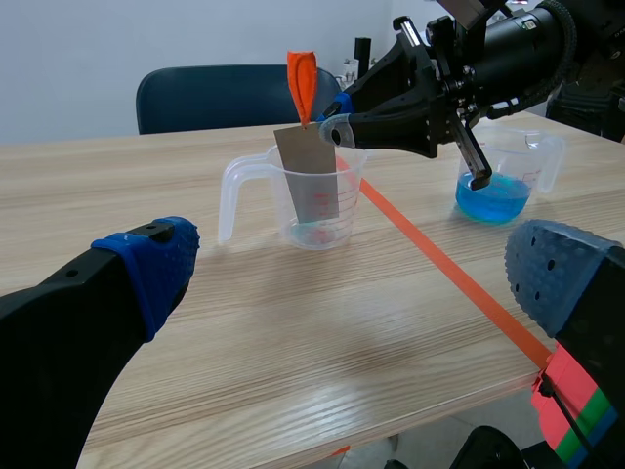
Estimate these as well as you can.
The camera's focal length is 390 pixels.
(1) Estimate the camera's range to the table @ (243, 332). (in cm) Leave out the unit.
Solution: 28.4
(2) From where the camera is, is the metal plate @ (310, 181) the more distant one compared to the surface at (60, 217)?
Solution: no
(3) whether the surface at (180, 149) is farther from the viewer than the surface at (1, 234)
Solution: yes
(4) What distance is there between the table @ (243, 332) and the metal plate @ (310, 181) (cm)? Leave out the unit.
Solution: 13.2
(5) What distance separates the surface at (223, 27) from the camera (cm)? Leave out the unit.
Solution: 144.9
